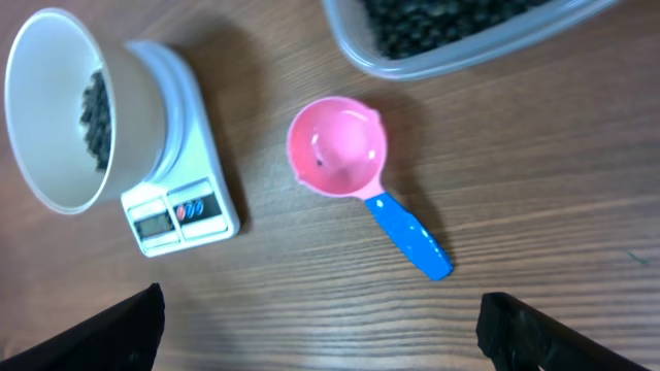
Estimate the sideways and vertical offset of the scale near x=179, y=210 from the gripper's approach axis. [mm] left 155, then down 99
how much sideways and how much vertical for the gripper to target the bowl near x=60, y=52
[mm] left 254, then up 56
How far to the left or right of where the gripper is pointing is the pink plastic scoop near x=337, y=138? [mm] right 8
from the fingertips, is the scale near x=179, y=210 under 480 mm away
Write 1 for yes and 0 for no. 1
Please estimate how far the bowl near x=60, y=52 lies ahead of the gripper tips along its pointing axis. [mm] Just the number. 264
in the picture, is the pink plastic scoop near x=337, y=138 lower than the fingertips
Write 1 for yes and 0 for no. 0
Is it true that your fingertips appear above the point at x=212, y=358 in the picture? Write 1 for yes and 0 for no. 1
